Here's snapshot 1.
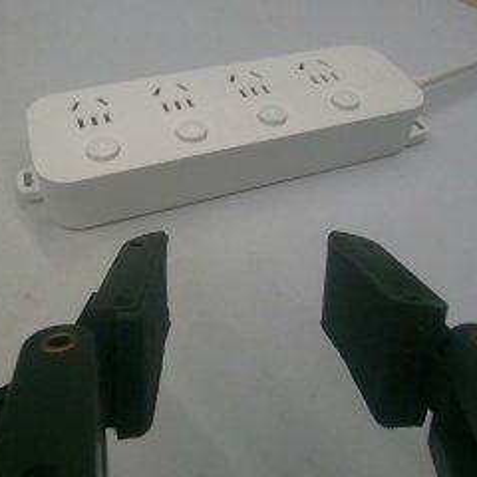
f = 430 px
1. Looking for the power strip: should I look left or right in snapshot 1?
left
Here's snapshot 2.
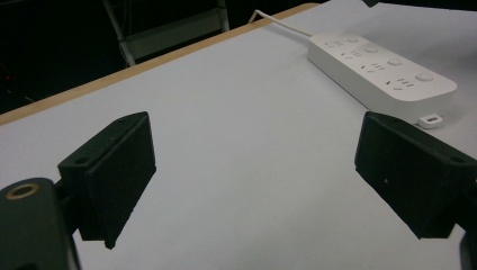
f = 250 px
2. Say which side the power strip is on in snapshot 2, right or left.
right
